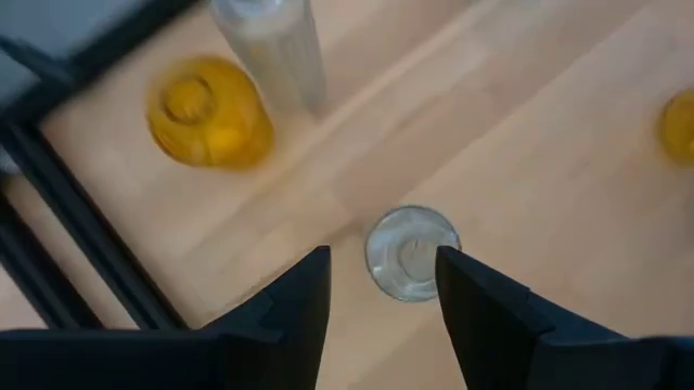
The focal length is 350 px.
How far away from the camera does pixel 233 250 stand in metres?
0.294

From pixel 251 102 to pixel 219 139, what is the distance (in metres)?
0.031

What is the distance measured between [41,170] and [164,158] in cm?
9.2

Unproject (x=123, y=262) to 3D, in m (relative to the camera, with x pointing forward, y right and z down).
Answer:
(0.277, -0.181, 0.051)

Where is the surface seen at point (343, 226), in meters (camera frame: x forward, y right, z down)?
(0.295, -0.006, 0.024)

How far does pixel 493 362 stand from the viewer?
2.80 inches

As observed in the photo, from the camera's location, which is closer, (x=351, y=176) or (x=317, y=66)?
(x=317, y=66)

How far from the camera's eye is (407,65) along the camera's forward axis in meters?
0.302

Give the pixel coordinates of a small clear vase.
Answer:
(411, 251)

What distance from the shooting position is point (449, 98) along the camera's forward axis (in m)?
0.301

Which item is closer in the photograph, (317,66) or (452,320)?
(452,320)

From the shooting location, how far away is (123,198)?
0.295 meters

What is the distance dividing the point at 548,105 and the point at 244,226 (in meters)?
0.280

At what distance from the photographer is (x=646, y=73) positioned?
0.995ft

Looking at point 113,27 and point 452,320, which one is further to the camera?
point 113,27

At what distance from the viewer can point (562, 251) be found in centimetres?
29.6

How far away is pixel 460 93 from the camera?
0.987 feet

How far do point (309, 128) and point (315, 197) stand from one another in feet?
0.194
